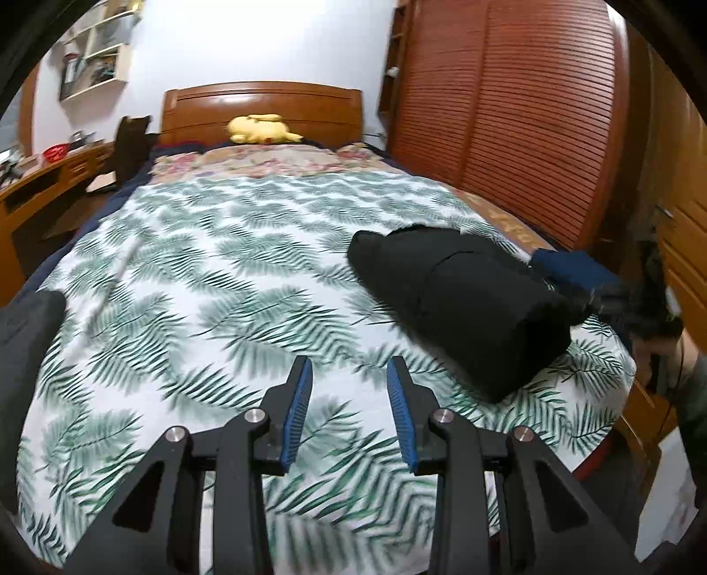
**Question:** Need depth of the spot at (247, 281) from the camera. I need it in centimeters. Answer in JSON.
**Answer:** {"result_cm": 39.3}

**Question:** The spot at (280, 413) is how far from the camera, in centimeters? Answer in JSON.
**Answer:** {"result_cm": 8.1}

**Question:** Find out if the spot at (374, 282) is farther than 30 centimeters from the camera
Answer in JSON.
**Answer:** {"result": true}

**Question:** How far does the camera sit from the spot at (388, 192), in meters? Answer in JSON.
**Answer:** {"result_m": 0.866}

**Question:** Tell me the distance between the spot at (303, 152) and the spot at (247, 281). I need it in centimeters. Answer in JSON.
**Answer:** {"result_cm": 128.1}

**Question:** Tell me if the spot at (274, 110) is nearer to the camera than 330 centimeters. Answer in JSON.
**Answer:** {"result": true}

